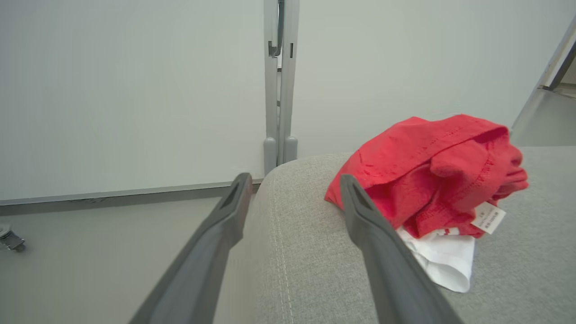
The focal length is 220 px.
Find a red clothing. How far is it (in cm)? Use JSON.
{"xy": [433, 168], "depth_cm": 19.1}
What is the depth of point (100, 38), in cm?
46.4
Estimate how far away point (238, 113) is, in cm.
62.4
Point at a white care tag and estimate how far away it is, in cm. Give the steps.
Pixel: (487, 221)
Edges: (480, 228), (493, 205)
Apparent size = √((493 − 480)² + (228 − 205)²) = 26 px
Real size ≈ 2.5 cm
Distance from the camera = focal length × real size / apparent size = 220 × 2.5 / 26 = 21.2 cm
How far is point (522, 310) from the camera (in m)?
0.169
